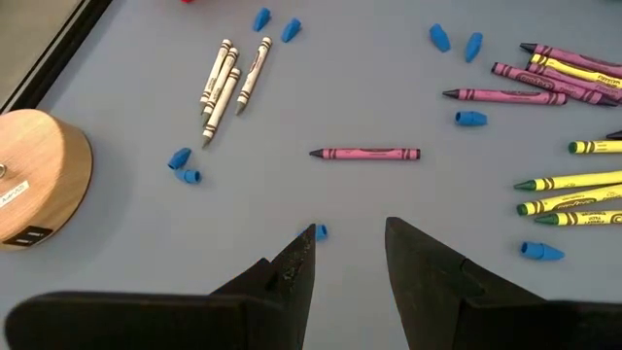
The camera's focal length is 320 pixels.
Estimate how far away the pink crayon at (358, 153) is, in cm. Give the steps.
Real size ≈ 9.1 cm
Edge pixels: (310, 153), (420, 154)
Apparent size = sqrt((420 - 310)^2 + (154 - 153)^2) = 110 px
Distance = focal length * real size / apparent size = 320 * 9.1 / 110 = 26.5 cm
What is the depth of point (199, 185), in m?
0.290
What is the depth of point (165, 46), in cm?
35.7
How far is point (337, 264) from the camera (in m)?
0.244
